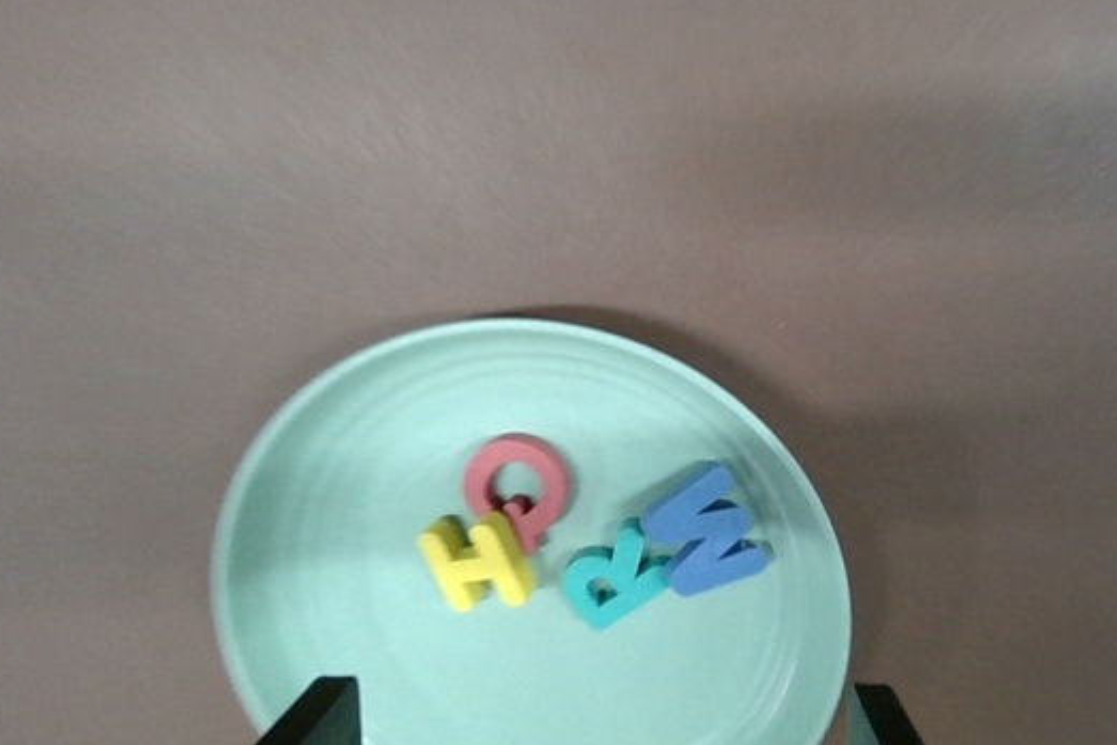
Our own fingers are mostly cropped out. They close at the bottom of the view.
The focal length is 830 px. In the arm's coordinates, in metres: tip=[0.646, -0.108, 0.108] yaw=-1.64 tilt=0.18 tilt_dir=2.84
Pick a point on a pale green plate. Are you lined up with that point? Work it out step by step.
Pale green plate: pixel (481, 724)
Spot straight below the gripper: (639, 523)
Offset right in the image ≈ -0.059 m
Offset up in the image ≈ -0.081 m
Image right, in the arm's axes = (cos(yaw), sin(yaw)) = (cos(-1.64), sin(-1.64)) = (-0.069, -0.998)
Image up, in the arm's axes = (-sin(yaw), cos(yaw)) = (0.998, -0.069)
Move = offset right × image right + offset up × image up = -0.059 × (-0.069, -0.998) + (-0.081) × (0.998, -0.069) = (-0.077, 0.064) m
Target = tip + move = (0.646, -0.108) + (-0.077, 0.064) = (0.569, -0.044) m
Distance to move = √((-0.077)² + 0.064²) = 0.100 m
Lined up (within 0.02 m)? 0.100 ≥ 0.02, so no
